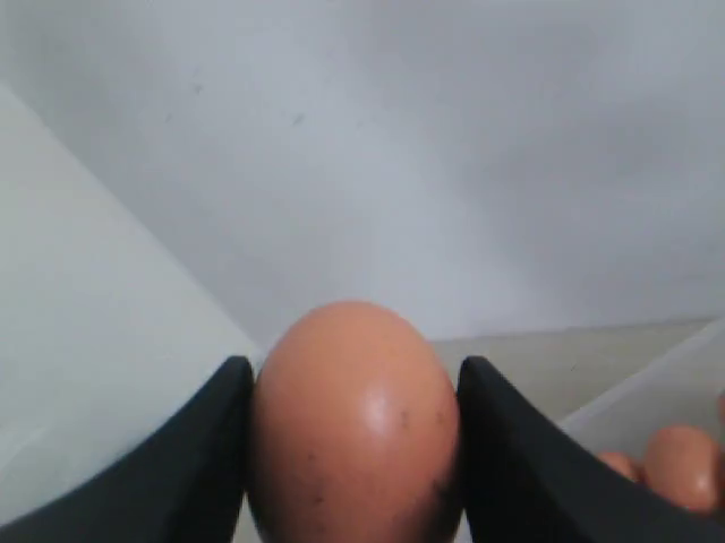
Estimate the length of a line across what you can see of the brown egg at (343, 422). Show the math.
Real size ≈ 3.8 cm
Opposite edges: (252, 422), (458, 422)
Apparent size = 458 − 252 = 206 px
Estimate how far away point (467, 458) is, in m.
0.108
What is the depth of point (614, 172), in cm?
41.6
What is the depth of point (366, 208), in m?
0.607
